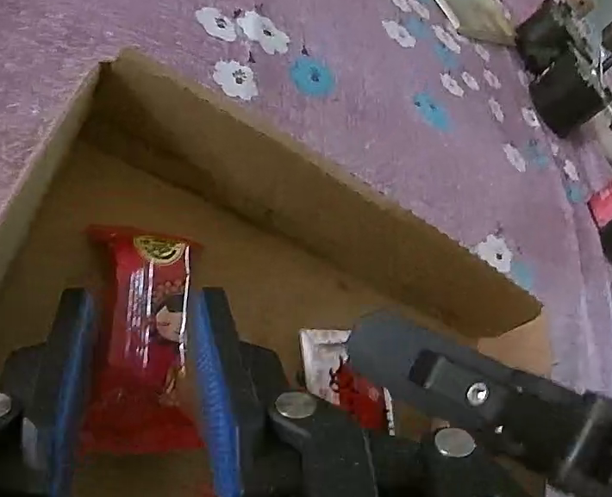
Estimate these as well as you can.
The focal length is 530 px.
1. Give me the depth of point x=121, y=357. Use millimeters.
124
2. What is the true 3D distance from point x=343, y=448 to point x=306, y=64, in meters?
0.196
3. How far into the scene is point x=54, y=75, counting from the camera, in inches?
6.1
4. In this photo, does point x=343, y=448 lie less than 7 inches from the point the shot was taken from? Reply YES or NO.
YES.
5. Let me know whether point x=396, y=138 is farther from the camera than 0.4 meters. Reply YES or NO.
NO.
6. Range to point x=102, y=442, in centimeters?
11.5
